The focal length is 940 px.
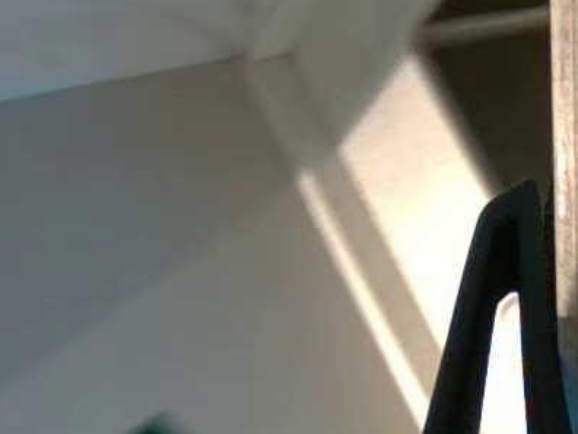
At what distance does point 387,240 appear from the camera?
3.095ft

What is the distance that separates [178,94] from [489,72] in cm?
32.1

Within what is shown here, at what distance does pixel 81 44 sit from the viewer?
2.855ft

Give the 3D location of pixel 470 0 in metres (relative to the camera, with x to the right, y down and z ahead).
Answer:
(0.151, -0.179, 0.774)

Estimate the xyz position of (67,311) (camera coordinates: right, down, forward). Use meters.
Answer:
(-0.176, 0.079, 0.826)

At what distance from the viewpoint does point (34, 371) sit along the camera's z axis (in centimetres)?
79.3

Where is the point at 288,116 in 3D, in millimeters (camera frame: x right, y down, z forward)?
(3, -103, 994)

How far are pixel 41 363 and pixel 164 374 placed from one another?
0.312 feet

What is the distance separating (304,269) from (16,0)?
13.44 inches

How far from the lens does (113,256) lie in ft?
2.831

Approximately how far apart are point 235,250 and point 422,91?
0.236 metres

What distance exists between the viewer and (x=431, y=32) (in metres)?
0.792

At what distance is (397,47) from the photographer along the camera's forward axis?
2.688 feet

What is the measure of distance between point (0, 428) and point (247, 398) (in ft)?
0.640

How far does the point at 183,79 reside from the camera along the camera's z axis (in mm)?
980

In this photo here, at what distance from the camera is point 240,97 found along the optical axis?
996mm

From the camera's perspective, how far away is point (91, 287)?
2.767ft

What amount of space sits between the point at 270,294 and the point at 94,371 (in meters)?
0.176
